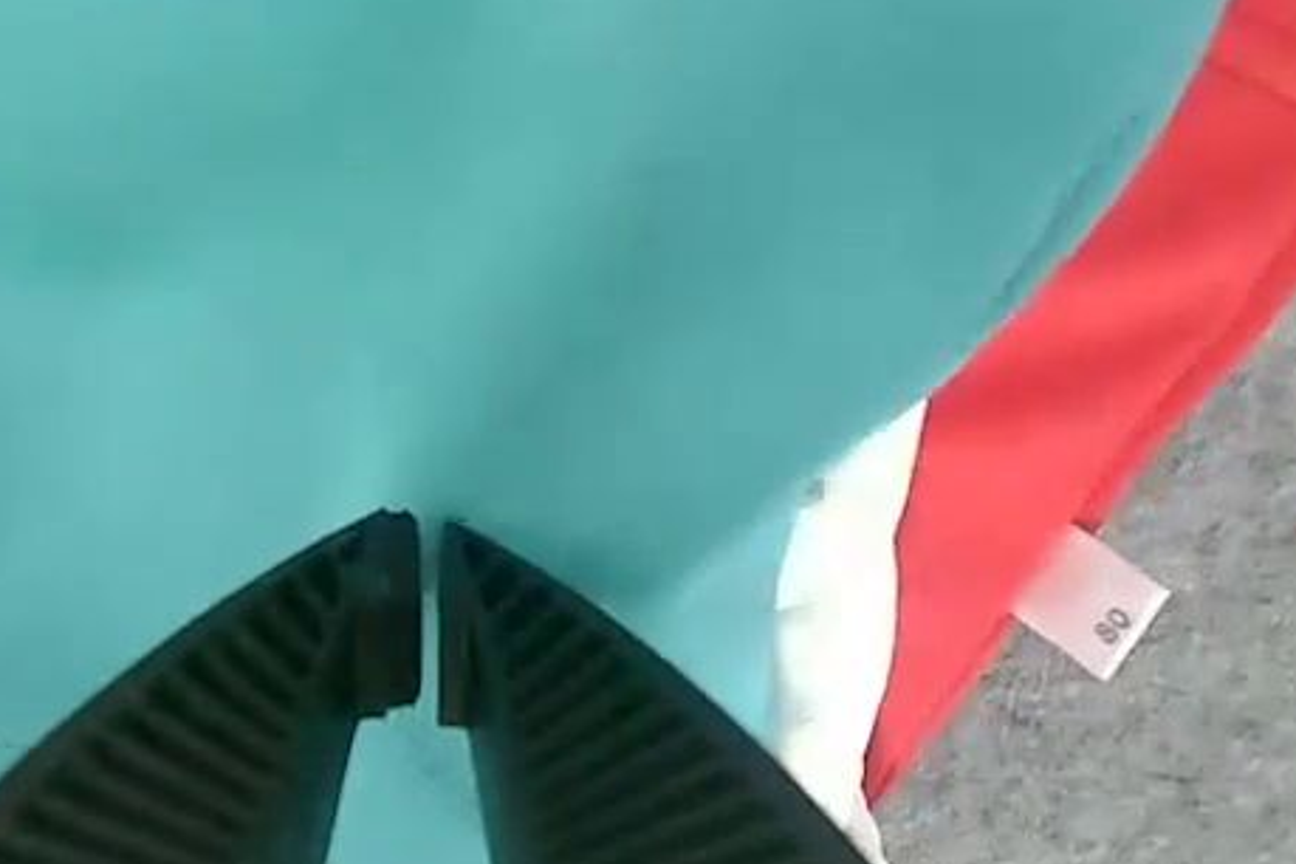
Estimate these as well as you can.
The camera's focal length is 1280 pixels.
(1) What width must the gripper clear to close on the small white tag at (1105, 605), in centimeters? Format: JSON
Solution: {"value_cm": 1.7}
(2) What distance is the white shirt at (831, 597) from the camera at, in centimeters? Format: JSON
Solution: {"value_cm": 16.9}
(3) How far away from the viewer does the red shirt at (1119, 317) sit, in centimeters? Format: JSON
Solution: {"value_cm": 17.5}
